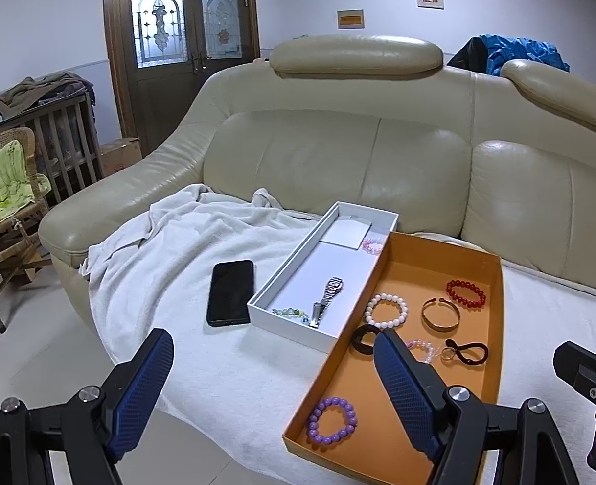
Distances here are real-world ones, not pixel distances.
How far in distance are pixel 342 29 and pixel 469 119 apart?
3.793 meters

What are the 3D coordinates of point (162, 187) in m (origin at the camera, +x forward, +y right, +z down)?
(0.766, -0.373, -0.155)

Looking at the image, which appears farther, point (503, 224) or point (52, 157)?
point (52, 157)

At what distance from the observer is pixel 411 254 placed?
19.08 inches

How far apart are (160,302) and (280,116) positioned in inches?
23.46

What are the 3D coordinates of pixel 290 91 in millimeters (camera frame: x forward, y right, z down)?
(829, -15, -455)

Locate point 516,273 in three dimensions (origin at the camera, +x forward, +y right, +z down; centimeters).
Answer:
(48.1, 43.8, 5.6)

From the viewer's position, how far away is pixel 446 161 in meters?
0.600

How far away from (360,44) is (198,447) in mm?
1131

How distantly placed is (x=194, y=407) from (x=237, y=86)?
96.3 centimetres

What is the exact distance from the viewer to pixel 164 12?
2170 millimetres

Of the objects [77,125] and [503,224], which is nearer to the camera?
[503,224]

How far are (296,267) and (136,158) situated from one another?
7.022ft

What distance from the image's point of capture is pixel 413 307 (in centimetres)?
41.6

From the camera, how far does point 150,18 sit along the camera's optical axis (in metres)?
2.068

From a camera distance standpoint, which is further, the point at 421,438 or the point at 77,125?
the point at 77,125

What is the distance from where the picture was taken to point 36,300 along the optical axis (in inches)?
38.69

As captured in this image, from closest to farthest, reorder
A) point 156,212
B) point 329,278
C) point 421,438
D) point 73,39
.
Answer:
point 421,438 → point 329,278 → point 156,212 → point 73,39

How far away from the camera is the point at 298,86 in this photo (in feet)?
2.685

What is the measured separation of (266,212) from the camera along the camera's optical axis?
2.130 ft

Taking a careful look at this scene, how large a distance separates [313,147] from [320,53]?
313 mm

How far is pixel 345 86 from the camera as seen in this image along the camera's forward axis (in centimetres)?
75.5

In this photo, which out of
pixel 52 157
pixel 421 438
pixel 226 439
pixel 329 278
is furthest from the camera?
pixel 52 157
